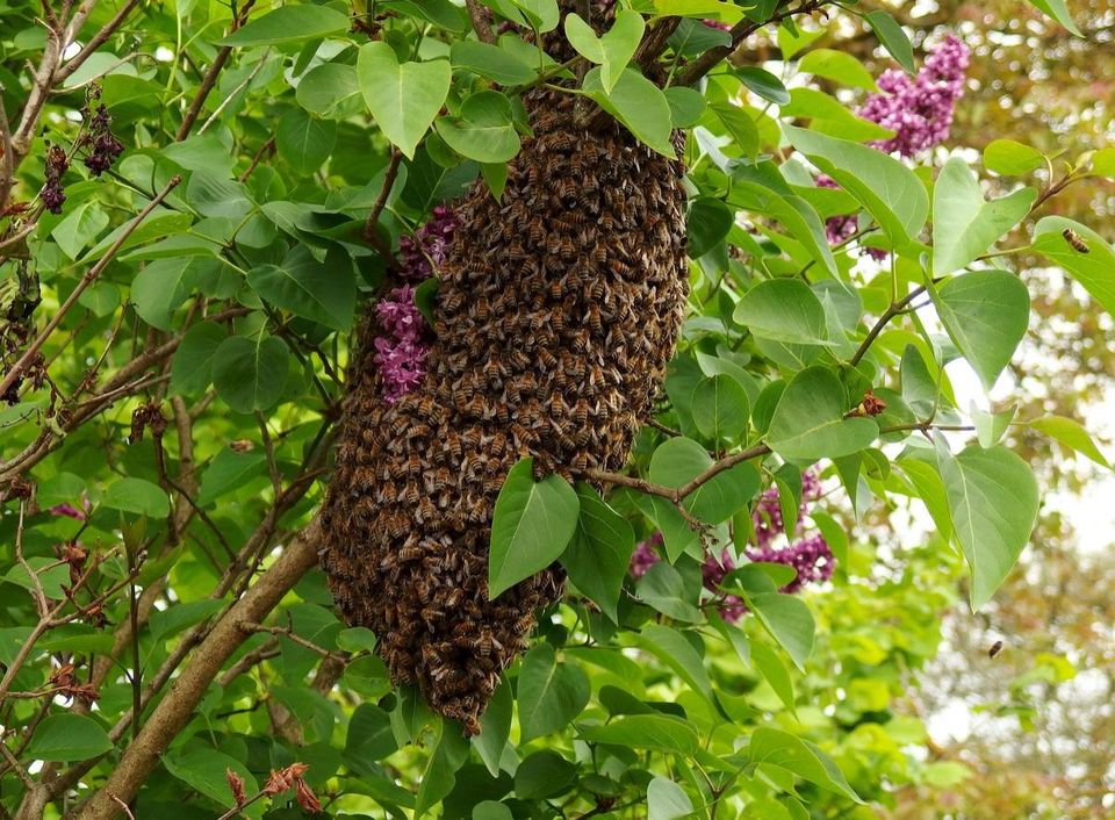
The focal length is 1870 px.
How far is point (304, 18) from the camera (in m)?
1.21
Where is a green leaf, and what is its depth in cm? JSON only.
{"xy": [988, 511], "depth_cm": 117.3}
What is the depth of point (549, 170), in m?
1.29
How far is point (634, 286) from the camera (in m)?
1.28
